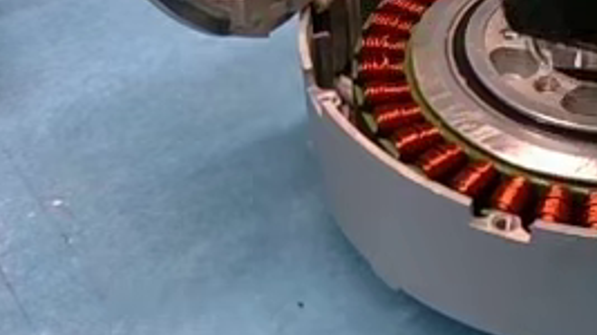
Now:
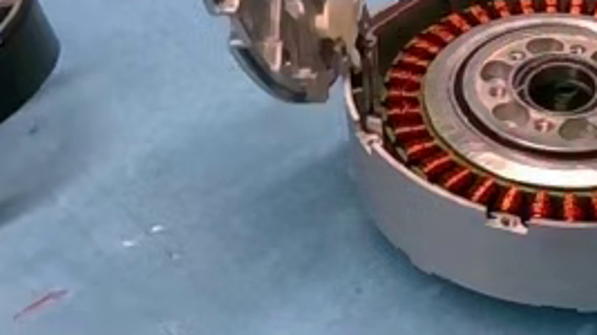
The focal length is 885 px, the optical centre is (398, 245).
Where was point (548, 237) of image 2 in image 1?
[561, 249]
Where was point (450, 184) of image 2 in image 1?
[431, 166]
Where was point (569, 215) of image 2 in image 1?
[594, 220]
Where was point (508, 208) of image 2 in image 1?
[508, 205]
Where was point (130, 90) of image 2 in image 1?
[65, 32]
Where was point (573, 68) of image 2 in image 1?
out of view
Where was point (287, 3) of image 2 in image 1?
out of view
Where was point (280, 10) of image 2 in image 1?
out of view
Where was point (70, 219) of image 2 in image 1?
out of view
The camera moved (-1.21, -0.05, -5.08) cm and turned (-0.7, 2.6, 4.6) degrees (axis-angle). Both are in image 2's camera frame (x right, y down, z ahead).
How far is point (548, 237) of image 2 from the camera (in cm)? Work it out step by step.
Same point in image 1: (561, 249)
Lens distortion: small
Without the rotation = (561, 249) rotated by (0.7, -2.6, -4.6) degrees = (519, 227)
Parallax in x = 519 − 548 = -29 px
Pixels from centre = 519 − 398 = 121 px
Depth = (focal length × move right − pixels from centre × move ahead) / parallax = (885 × (-1.21) − 121 × (-5.08)) / (-29) = (-1070.85 − (-614.68)) / (-29) = -456.17 / (-29) = 15.7 cm
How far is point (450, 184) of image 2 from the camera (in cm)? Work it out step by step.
Same point in image 1: (431, 166)
Lens distortion: small
Without the rotation = (431, 166) rotated by (0.7, -2.6, -4.6) degrees = (384, 154)
Parallax in x = 384 − 450 = -66 px
Pixels from centre = 384 − 398 = -14 px
Depth = (focal length × move right − pixels from centre × move ahead) / parallax = (885 × (-1.21) − (-14) × (-5.08)) / (-66) = (-1070.85 − 71.12) / (-66) = -1141.97 / (-66) = 17.3 cm
